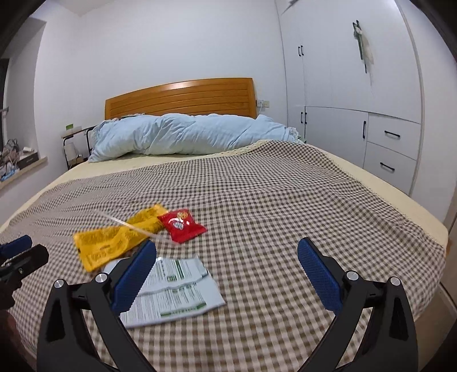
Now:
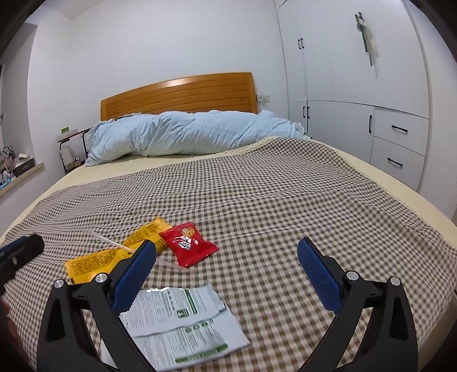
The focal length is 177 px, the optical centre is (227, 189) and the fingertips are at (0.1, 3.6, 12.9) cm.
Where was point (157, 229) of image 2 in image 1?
[156, 213]
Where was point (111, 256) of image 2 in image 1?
[114, 232]
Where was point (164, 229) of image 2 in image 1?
[162, 214]
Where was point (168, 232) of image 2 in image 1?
[165, 215]
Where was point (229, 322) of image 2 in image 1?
[209, 285]
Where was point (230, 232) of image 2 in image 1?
[219, 217]
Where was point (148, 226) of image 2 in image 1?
[148, 210]
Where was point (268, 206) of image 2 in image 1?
[254, 198]
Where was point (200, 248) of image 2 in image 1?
[191, 228]
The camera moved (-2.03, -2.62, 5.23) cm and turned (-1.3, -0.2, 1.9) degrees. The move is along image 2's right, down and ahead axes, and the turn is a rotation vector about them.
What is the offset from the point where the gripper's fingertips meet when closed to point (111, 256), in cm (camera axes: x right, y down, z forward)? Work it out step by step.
Same point in image 1: (114, 232)
Lens distortion: too large to triangulate
Estimated depth ≈ 22.4 cm
Right of the camera ≈ -18.6 cm
Down from the camera ≈ 10.7 cm
Offset = (right, down, depth) − fingertips = (-18.6, 10.7, 22.4) − (0.1, 3.6, 12.9) = (-18.7, 7.1, 9.5) cm
Between the fingers? no
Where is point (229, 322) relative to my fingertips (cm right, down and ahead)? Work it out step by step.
Same point in image 1: (209, 285)
Lens distortion: too large to triangulate
Estimated depth ≈ 15.6 cm
Right of the camera ≈ 0.2 cm
Down from the camera ≈ 14.7 cm
Offset = (right, down, depth) − fingertips = (0.2, 14.7, 15.6) − (0.1, 3.6, 12.9) = (0.1, 11.1, 2.7) cm
Between the fingers? no
